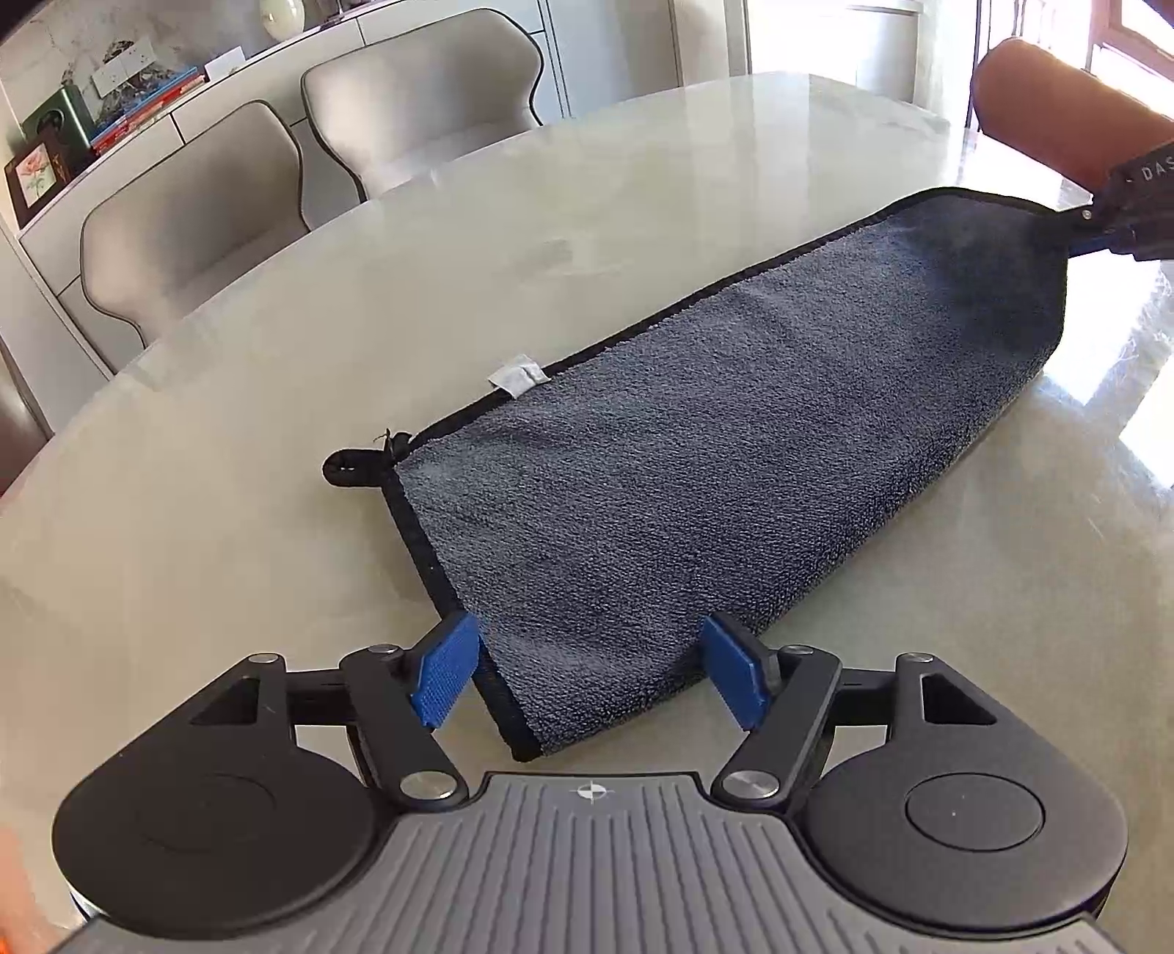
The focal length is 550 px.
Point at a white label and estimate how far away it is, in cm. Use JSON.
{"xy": [517, 374], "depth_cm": 23.3}
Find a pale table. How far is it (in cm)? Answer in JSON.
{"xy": [293, 439], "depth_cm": 25.6}
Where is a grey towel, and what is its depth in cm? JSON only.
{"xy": [698, 456], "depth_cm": 19.1}
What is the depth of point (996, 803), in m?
0.046
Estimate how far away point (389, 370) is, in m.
0.272
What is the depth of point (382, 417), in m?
0.252
